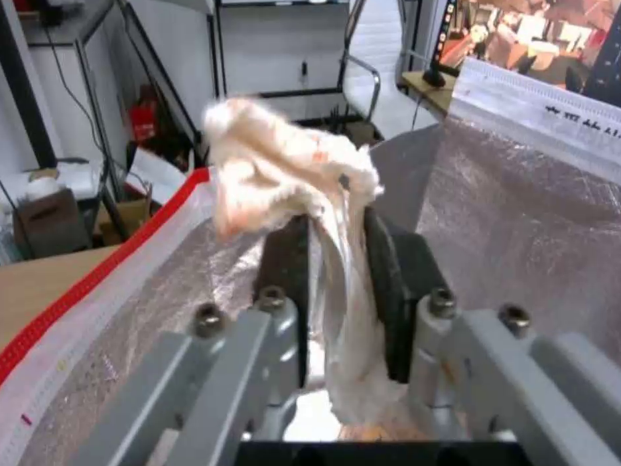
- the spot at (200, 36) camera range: 8.0 feet
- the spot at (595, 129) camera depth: 0.7 feet
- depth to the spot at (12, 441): 0.4 feet
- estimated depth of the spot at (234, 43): 8.3 feet
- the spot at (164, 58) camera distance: 8.0 feet
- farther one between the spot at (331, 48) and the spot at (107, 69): the spot at (331, 48)
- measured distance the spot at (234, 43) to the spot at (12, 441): 8.9 feet
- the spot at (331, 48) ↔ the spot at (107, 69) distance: 5.7 feet
